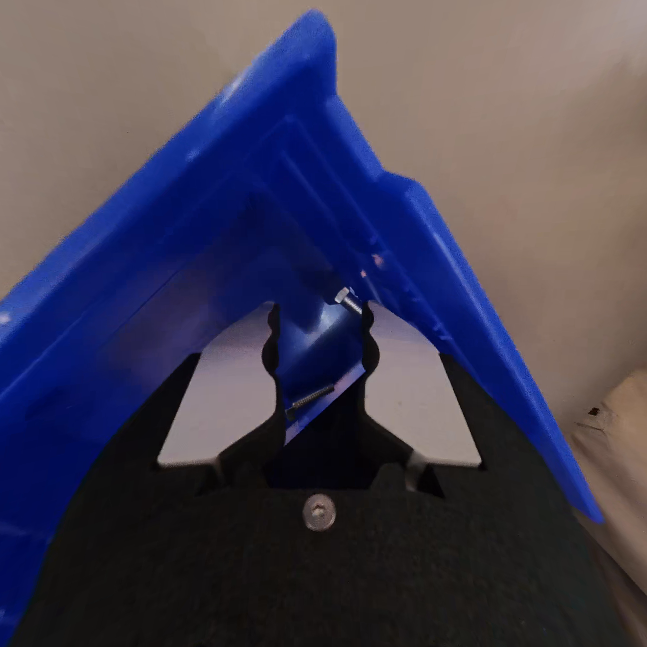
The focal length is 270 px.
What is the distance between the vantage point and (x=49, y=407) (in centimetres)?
15.2

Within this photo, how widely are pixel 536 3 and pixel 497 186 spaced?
88 mm

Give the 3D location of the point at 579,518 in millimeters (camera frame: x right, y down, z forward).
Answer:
(300, 229, 318)

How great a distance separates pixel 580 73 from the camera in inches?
6.51

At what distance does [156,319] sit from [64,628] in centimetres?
13.5

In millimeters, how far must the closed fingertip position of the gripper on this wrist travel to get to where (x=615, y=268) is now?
274

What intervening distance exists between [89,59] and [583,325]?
38.3 centimetres

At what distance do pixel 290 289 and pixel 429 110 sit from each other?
12.7 cm

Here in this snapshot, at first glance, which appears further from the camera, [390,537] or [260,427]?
[260,427]

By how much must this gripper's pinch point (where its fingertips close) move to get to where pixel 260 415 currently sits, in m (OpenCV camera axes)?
(-0.015, 0.033, -0.072)

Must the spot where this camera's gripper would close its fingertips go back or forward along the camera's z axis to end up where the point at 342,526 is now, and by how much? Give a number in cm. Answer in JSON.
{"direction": "back", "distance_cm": 9.6}

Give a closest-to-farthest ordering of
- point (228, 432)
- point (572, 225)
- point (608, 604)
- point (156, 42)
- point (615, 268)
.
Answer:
point (608, 604) → point (228, 432) → point (156, 42) → point (572, 225) → point (615, 268)

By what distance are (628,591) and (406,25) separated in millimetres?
503

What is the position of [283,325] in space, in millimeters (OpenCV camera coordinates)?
(-26, 1, 173)

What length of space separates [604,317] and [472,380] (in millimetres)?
283

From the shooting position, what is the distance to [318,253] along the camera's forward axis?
0.16 metres

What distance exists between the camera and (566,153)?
0.18 metres

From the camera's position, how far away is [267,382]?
0.08 metres

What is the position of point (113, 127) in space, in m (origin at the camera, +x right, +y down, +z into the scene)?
(-0.093, -0.087, 0.120)

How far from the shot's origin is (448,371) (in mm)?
85

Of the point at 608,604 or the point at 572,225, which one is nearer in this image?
the point at 608,604

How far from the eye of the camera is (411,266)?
0.09 metres

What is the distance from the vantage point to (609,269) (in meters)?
0.23

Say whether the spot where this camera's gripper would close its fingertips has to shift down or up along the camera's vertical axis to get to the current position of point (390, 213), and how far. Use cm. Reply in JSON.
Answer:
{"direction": "up", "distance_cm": 1.9}

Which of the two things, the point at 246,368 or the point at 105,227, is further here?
the point at 246,368

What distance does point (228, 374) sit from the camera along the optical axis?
3.31 inches

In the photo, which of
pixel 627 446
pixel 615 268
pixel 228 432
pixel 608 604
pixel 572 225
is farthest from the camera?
pixel 627 446
